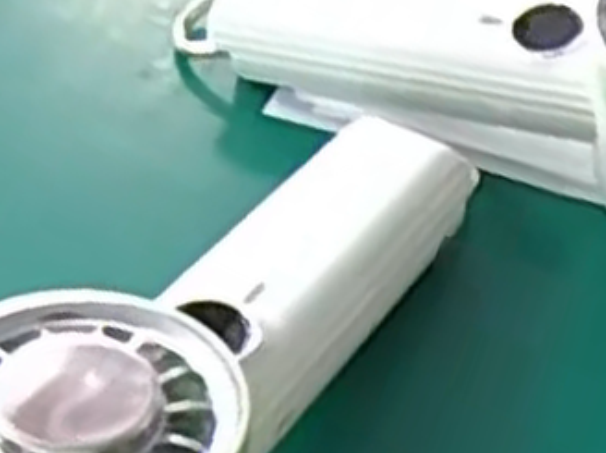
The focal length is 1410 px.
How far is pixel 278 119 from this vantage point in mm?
421

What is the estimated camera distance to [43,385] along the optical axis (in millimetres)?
264

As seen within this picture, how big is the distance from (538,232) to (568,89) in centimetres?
4.2

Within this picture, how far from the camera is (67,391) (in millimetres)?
264

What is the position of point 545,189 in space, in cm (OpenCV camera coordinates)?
(7.0, -1.1, 40.0)

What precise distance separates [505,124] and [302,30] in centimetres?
6.4

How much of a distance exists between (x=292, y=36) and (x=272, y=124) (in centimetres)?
3.0

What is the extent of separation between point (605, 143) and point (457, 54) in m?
0.047

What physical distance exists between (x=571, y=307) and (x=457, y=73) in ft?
0.234

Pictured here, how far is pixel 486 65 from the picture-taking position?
1.248 feet

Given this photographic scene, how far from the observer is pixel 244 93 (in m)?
0.427

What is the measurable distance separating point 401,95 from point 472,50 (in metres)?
0.027

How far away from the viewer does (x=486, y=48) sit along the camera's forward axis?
0.382 meters

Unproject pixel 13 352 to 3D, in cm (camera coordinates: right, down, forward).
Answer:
(-5.4, 2.3, 27.0)

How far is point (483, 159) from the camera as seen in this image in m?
0.409

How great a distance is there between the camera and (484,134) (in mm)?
401

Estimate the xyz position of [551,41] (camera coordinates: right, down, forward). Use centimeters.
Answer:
(6.7, -5.0, 37.4)

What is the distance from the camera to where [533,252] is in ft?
1.255
